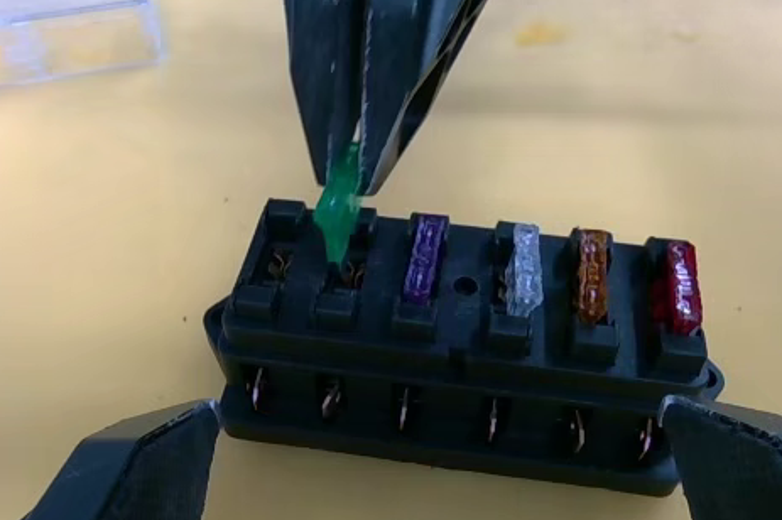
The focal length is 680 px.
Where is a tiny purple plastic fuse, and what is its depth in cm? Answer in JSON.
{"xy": [431, 228], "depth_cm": 12.9}
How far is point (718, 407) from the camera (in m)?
0.092
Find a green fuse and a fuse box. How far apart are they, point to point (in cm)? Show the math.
Green fuse: at (336, 208), depth ≈ 12.0 cm
Fuse box: at (505, 348), depth ≈ 12.2 cm
Gap across the image ≈ 3.9 cm
Depth gap = 12.2 - 12.0 = 0.2 cm
Straight-line distance = √(gap across the image² + depth gap²) = √(3.9² + 0.2²) = 3.9 cm
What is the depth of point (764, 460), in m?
0.075
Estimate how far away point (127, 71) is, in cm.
23.0
